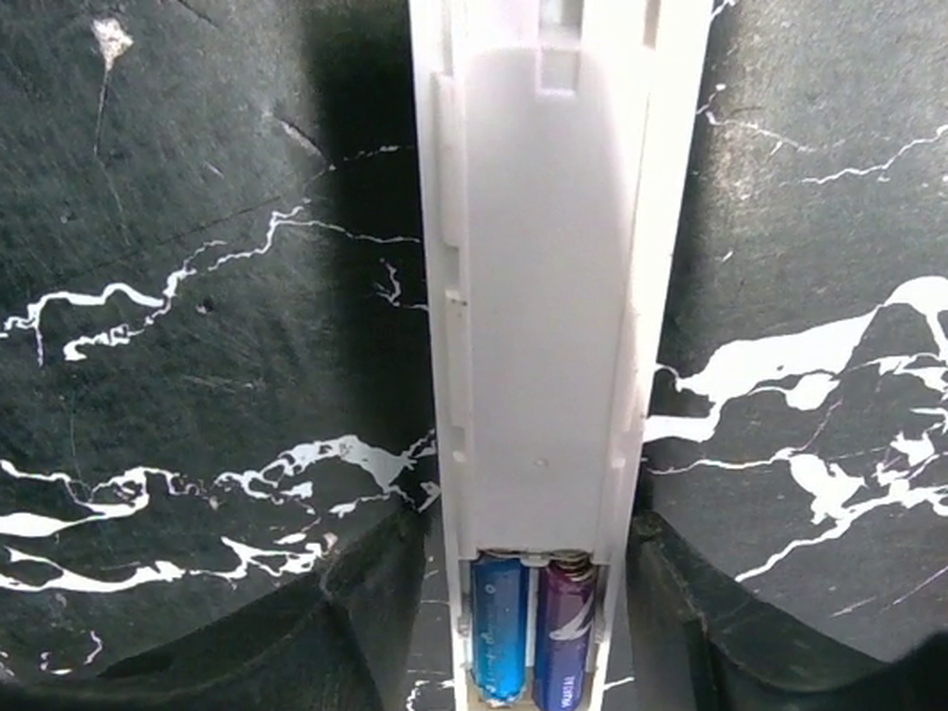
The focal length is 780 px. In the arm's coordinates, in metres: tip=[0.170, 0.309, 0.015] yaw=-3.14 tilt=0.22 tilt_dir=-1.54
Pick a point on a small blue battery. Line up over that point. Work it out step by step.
Small blue battery: at (498, 574)
Spot straight below the gripper: (518, 526)
Error right in the image ≈ -0.003 m
Error up in the image ≈ 0.009 m, ignoring height (the point only appears below the landing spot because of the viewpoint)
Image right, in the arm's axes = (cos(yaw), sin(yaw)) = (cos(-3.14), sin(-3.14)) = (-1.000, -0.002)
Image up, in the arm's axes = (-sin(yaw), cos(yaw)) = (0.002, -1.000)
Move = error right × image right + error up × image up = -0.003 × (-1.000, -0.002) + 0.009 × (0.002, -1.000) = (0.003, -0.009) m
Target = tip + move = (0.170, 0.309) + (0.003, -0.009) = (0.173, 0.300) m
Length of the move = √(0.003² + (-0.009)²) = 0.009 m
Lined up before moving (within 0.02 m)? 0.009 < 0.02, so yes
